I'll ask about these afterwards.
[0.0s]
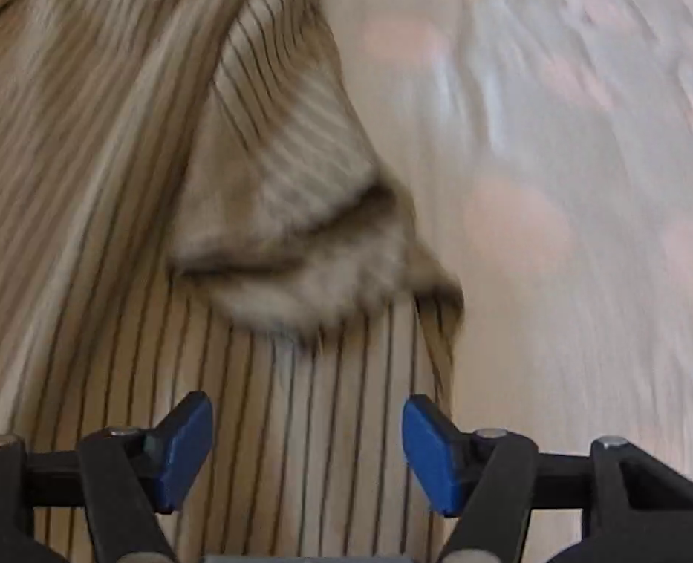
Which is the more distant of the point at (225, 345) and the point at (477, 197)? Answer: The point at (477, 197).
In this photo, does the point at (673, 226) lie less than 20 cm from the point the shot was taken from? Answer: No.
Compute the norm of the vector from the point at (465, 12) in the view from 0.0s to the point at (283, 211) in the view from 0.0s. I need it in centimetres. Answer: 30.7 cm.
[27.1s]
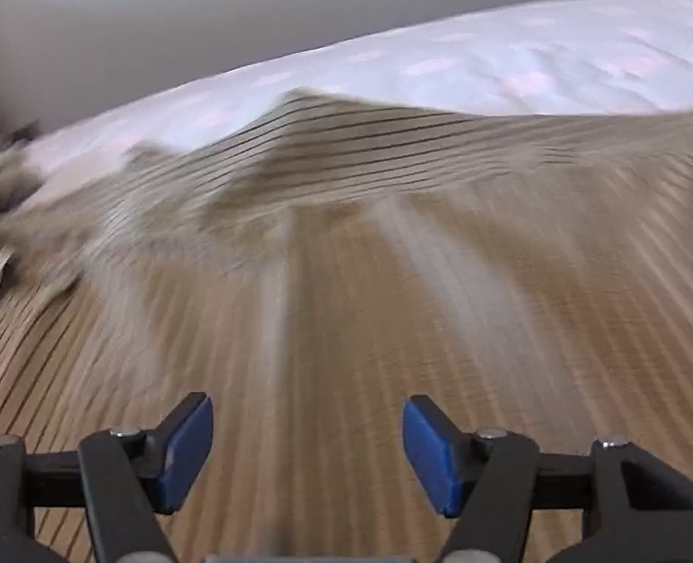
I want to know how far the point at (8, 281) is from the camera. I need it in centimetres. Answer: 46.5 cm.
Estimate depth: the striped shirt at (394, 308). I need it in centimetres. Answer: 31.7 cm.
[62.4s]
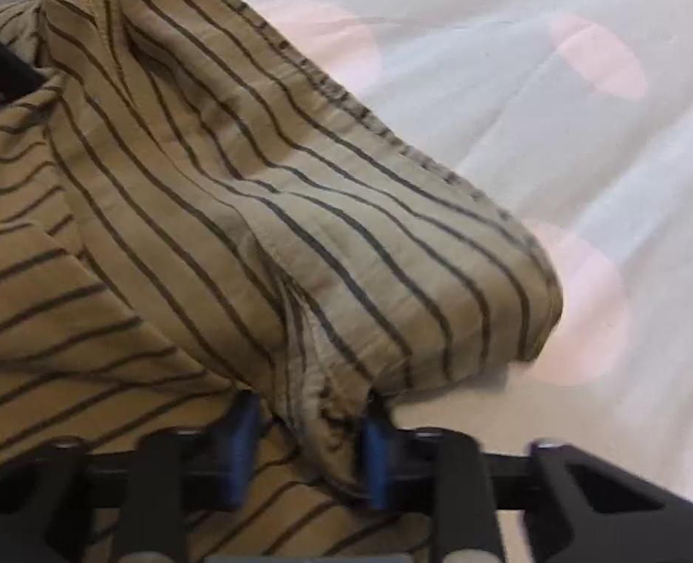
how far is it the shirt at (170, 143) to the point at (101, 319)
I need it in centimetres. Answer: 6.9 cm.
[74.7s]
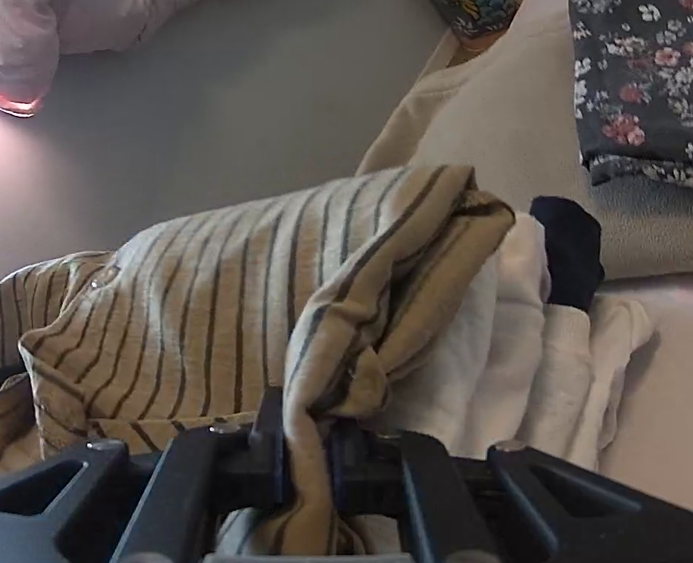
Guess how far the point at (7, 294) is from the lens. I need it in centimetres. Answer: 27.5 cm.
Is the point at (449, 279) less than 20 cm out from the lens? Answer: Yes.
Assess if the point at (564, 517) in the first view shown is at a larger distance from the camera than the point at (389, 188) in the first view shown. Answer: No.
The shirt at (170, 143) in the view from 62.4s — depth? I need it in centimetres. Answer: 16.5 cm.
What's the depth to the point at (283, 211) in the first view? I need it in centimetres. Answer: 28.6 cm.
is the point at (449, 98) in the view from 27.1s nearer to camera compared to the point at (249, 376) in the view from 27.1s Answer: No.
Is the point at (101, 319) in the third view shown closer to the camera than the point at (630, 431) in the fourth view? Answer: Yes.
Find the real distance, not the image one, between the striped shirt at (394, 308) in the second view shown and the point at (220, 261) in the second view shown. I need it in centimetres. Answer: 15.7 cm.
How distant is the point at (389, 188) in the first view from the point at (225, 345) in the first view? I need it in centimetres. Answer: 11.5 cm.
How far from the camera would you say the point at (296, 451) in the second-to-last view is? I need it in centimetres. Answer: 12.9 cm.
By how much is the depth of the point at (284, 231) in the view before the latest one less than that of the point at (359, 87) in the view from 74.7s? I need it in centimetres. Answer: 135.4 cm.
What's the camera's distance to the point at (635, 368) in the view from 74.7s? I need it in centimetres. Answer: 32.2 cm.
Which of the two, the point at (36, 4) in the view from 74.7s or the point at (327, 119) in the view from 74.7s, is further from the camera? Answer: The point at (327, 119) in the view from 74.7s.
